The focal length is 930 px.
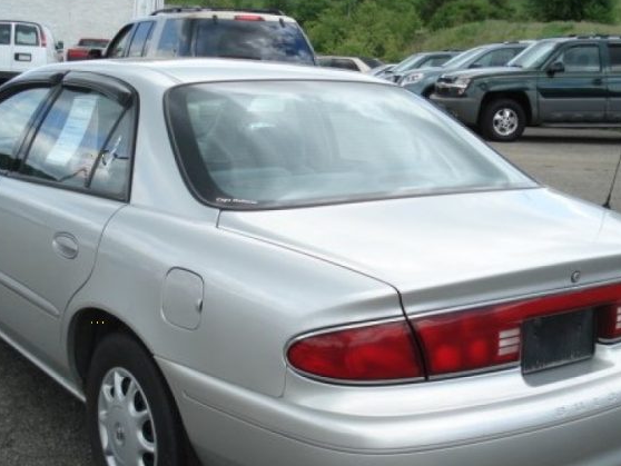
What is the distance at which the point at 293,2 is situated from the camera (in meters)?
69.7

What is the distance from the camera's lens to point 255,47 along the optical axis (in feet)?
33.0

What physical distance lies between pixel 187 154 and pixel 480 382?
1231mm

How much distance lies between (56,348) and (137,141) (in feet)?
2.73

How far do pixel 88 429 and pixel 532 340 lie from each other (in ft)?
5.16

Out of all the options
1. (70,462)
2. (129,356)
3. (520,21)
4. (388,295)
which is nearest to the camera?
(388,295)

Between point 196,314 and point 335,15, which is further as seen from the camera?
point 335,15

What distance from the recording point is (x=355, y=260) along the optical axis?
247cm

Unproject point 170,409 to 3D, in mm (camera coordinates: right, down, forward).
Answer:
(-411, 521, 2717)

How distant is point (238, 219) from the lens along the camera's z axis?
276 cm

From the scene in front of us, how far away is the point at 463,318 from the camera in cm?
241

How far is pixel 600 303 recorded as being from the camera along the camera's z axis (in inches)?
106

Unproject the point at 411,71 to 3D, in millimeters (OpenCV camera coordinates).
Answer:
(2220, -3552, 20584)

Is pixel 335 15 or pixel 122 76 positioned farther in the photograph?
pixel 335 15

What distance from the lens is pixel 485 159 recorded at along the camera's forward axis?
3.62 metres

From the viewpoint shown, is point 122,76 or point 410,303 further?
point 122,76

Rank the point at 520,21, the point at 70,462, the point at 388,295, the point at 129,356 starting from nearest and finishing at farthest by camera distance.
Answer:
the point at 388,295
the point at 129,356
the point at 70,462
the point at 520,21

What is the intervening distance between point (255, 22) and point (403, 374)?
8.33 metres

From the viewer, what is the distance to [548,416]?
8.10ft

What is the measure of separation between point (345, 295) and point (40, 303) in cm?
155

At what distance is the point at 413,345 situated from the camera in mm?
2352

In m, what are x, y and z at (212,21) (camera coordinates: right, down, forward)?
(-1.05, -2.26, 10.01)

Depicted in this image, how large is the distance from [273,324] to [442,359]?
447mm
